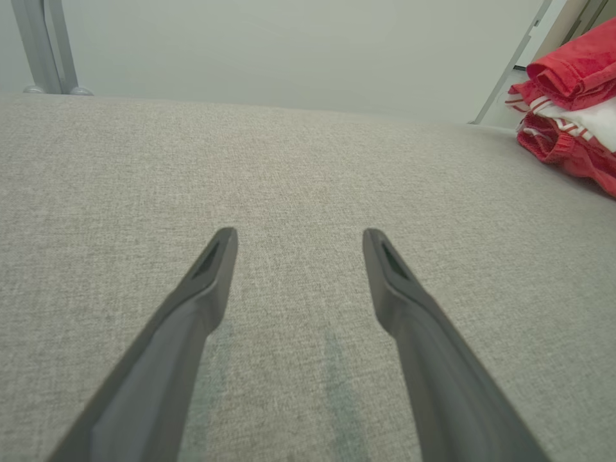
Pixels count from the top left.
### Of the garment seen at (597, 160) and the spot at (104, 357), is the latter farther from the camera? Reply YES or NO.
NO

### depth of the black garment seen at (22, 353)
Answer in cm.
I can't find the black garment in this picture.

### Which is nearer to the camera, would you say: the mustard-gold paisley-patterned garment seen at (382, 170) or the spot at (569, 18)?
The camera can't see the mustard-gold paisley-patterned garment from here.

